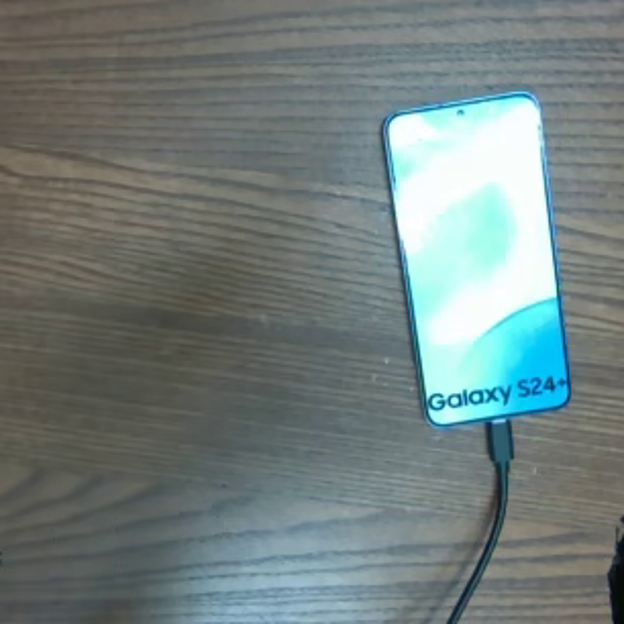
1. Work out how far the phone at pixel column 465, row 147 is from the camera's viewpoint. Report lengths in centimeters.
31.9 centimeters.
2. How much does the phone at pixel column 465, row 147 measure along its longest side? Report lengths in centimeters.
It comes to about 15.7 centimeters.
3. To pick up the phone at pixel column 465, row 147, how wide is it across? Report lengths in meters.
About 0.073 meters.
